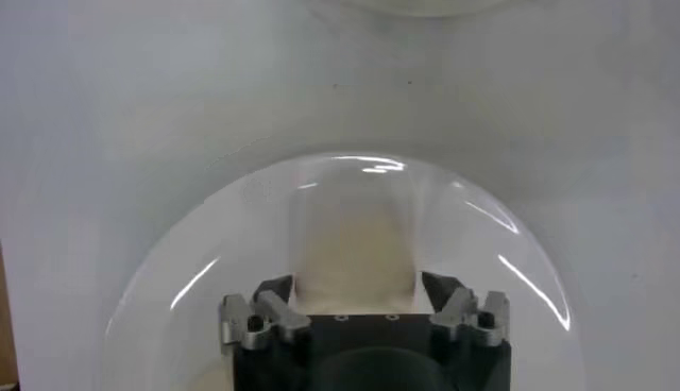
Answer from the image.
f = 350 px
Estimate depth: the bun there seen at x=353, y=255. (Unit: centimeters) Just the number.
23.4
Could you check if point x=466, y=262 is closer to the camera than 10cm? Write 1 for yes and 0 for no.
0
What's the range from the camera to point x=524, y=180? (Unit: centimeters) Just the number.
25.4
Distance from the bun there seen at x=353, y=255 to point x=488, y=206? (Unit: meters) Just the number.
0.093
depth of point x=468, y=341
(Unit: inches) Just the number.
5.9
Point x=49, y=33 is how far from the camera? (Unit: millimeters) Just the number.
214
